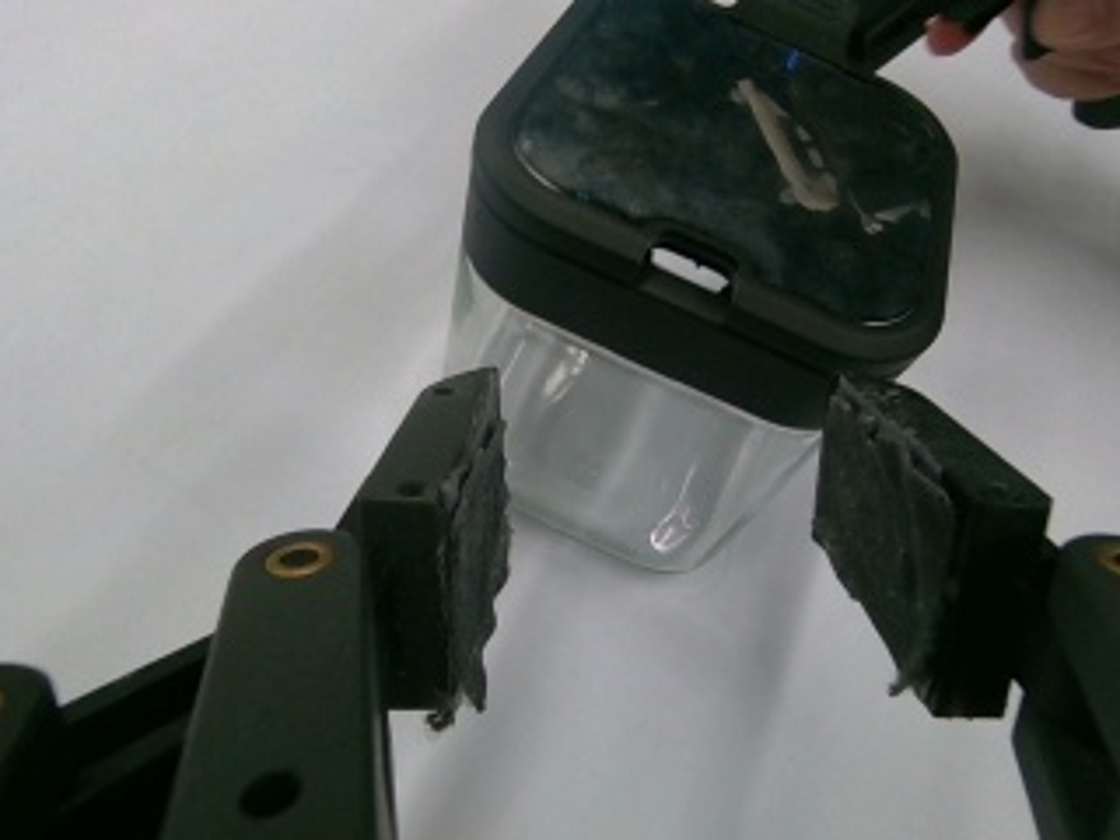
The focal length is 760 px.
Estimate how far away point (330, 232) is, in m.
0.204
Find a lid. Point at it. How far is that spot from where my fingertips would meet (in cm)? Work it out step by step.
Where the fingertips would meet: pixel (655, 433), depth ≈ 11.2 cm
Lid: pixel (708, 218), depth ≈ 10.9 cm
Forward = object depth - fingertip depth = 10.9 - 11.2 = -0.3 cm
Right of the fingertips ≈ 0.7 cm
Down from the fingertips ≈ -3.1 cm
Straight-line distance = √(forward² + right² + down²) = √((-0.3)² + 0.7² + (-3.1)²) = 3.2 cm
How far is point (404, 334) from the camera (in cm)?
19.2
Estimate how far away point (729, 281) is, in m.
0.106
